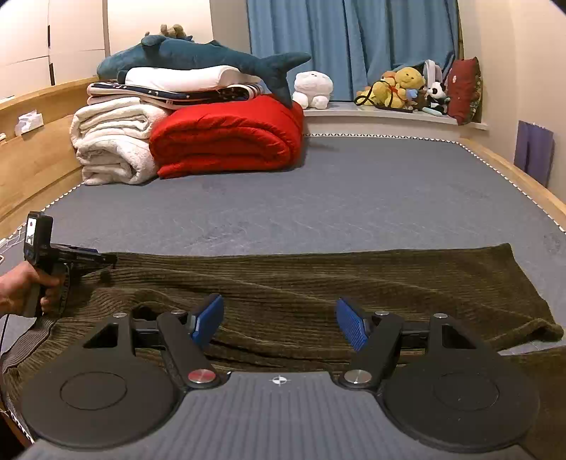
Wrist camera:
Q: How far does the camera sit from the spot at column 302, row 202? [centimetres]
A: 73.7 centimetres
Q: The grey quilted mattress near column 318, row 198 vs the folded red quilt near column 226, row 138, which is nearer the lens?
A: The grey quilted mattress
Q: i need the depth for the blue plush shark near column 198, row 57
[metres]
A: 0.971 metres
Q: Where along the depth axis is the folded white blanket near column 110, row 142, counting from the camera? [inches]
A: 38.3 inches
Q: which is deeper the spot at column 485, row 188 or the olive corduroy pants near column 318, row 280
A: The spot at column 485, row 188
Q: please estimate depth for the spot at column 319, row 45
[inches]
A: 65.6 inches
